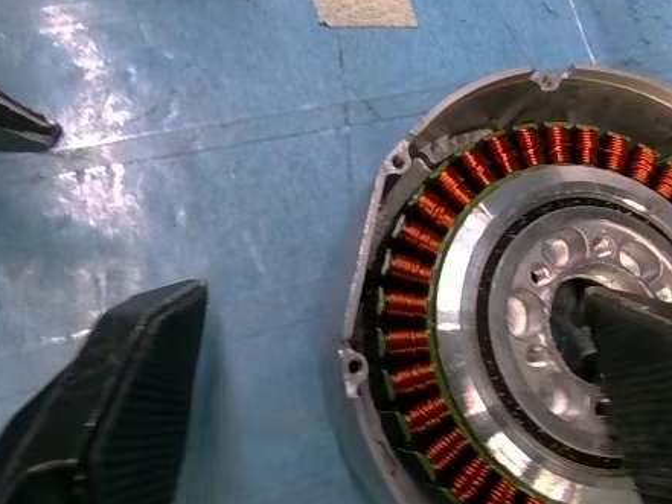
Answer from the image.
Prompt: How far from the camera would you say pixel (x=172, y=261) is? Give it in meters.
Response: 0.116 m

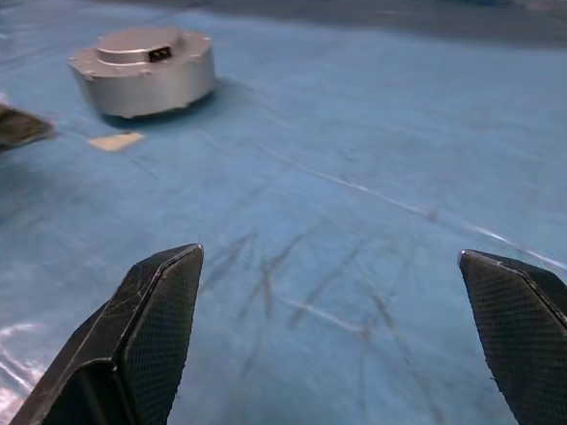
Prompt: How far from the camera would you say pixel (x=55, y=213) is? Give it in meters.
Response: 0.188 m

